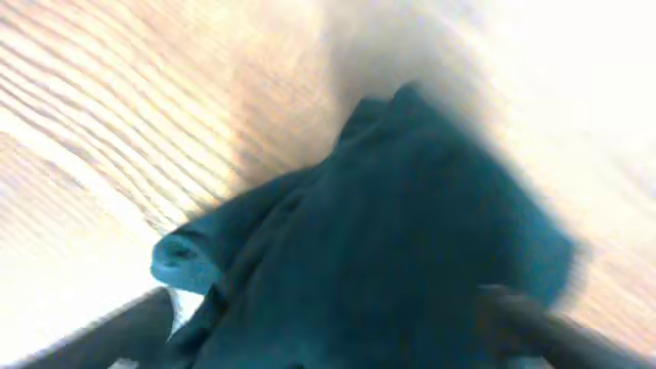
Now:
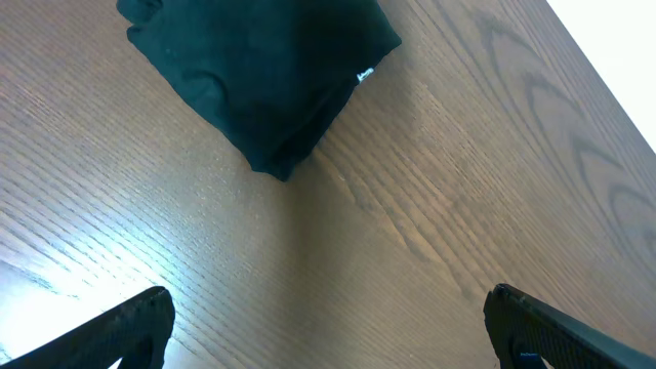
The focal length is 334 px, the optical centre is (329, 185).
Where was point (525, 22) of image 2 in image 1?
out of view
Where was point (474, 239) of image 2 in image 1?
out of view
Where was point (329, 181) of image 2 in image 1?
out of view
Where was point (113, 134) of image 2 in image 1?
out of view
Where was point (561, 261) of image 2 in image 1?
out of view
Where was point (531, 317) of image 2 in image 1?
on the gripper
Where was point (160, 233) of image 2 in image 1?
out of view
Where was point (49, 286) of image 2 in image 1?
out of view
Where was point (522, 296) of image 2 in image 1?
on the gripper
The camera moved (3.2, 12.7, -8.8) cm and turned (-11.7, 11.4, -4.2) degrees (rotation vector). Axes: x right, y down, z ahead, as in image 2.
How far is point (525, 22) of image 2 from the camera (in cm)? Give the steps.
In image 1: out of view, so can't triangulate
Depth ≈ 39.4 cm
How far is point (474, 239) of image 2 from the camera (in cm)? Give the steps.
In image 1: out of view, so can't triangulate
Depth ≈ 36.5 cm
